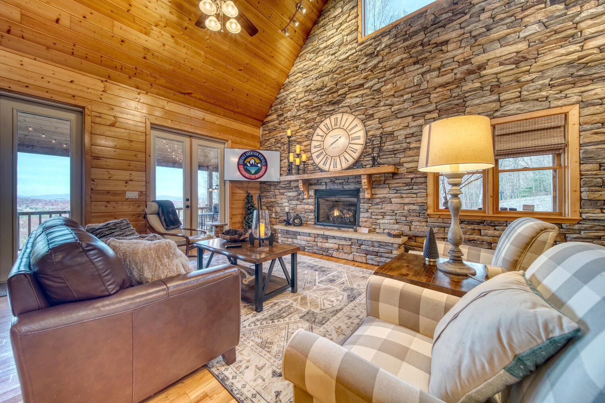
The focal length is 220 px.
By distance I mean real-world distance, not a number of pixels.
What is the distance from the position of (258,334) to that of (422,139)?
6.41ft

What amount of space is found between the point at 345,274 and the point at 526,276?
2.42 metres

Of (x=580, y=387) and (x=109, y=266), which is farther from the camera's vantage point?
(x=109, y=266)

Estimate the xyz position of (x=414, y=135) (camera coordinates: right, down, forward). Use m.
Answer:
(1.72, -1.02, 3.35)

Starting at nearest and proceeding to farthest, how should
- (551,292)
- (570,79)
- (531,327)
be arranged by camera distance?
(531,327), (551,292), (570,79)

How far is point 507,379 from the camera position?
52cm

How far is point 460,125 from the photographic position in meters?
1.32

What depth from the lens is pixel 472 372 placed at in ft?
1.89

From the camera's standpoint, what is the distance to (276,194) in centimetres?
528

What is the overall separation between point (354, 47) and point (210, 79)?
8.99 ft

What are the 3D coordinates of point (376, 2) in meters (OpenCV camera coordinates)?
(1.33, -3.59, 3.91)

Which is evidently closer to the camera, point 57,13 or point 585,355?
point 585,355

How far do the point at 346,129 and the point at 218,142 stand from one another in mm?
2845

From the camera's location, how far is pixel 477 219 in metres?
2.89

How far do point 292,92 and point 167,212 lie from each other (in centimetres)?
360

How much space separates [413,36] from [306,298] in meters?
4.12

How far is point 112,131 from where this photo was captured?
3.41 m

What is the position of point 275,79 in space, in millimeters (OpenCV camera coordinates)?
(-613, -2737, 4887)

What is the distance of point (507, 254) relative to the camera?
1400mm

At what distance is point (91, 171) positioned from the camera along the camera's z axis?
10.6ft

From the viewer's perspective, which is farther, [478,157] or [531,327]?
[478,157]

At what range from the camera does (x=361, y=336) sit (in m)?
1.09

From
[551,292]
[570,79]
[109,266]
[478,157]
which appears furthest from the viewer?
[570,79]
